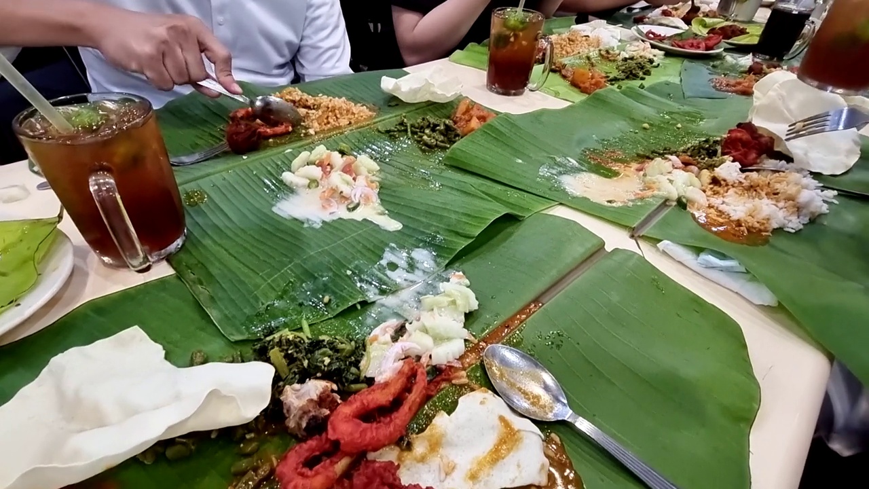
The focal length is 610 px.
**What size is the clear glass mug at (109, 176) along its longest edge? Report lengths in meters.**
About 0.145 meters

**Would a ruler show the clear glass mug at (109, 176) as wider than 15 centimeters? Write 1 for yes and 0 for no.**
0

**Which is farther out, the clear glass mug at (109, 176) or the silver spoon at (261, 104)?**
The silver spoon

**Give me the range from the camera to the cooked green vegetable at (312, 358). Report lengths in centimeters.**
About 41.9 centimeters

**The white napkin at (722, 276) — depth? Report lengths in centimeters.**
About 52.2 centimeters

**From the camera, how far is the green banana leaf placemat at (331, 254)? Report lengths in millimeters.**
About 521 millimeters

